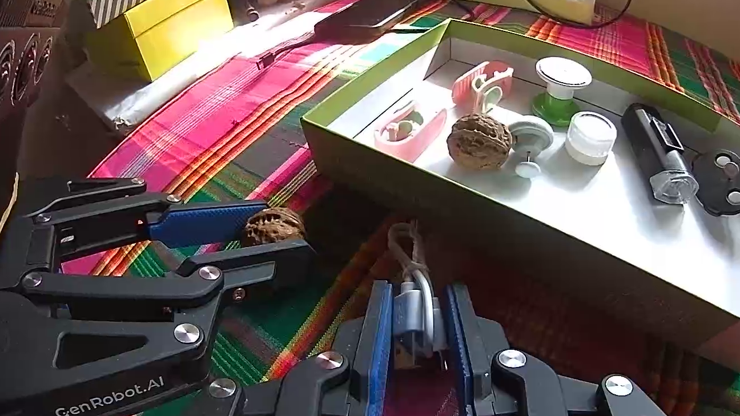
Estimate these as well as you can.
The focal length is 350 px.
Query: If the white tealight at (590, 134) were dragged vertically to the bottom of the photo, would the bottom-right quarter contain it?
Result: yes
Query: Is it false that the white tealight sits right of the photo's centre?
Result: no
